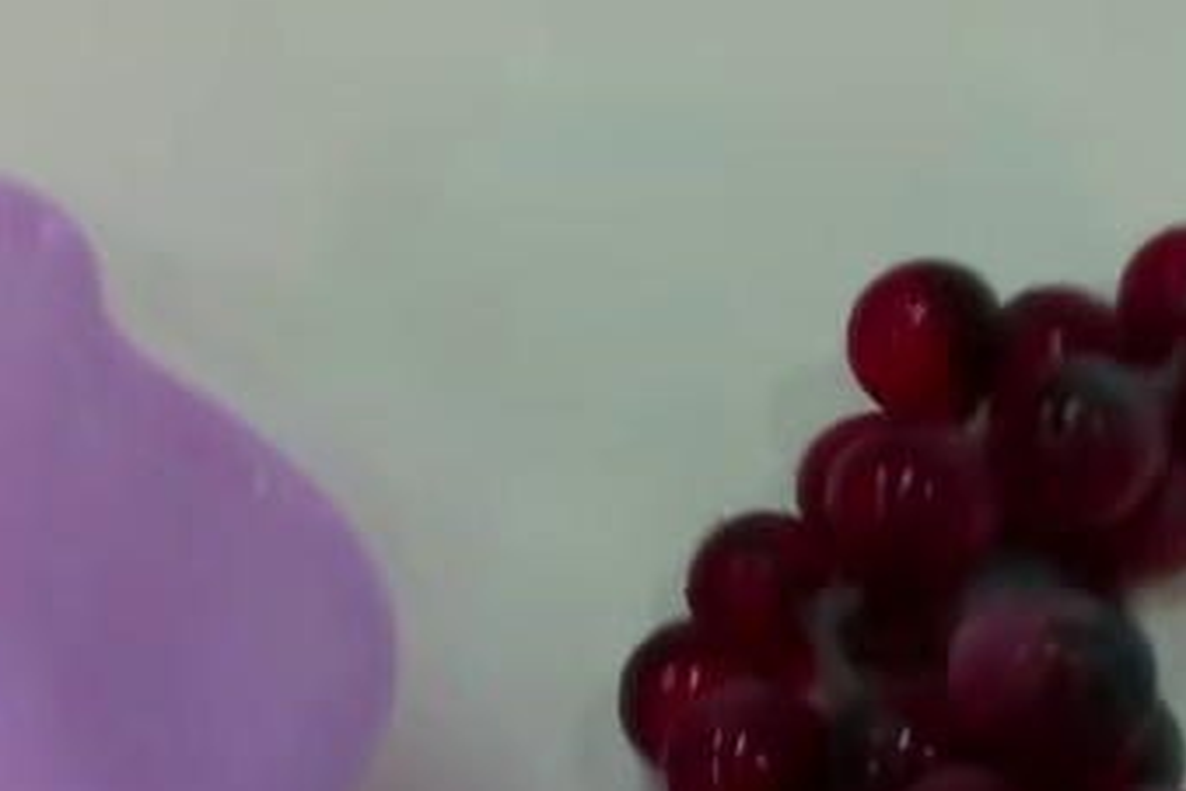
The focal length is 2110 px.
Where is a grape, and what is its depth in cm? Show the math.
Location: (925, 337)
Endpoints: (925, 260), (925, 418)
Span in the image = 418 − 260 = 158 px
Physical span ≈ 1.9 cm
Distance = focal length × physical span ÷ span in the image = 2110 × 1.9 ÷ 158 = 25.4 cm
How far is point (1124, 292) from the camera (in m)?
0.247
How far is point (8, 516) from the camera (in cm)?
25.9
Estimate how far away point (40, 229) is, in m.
0.249
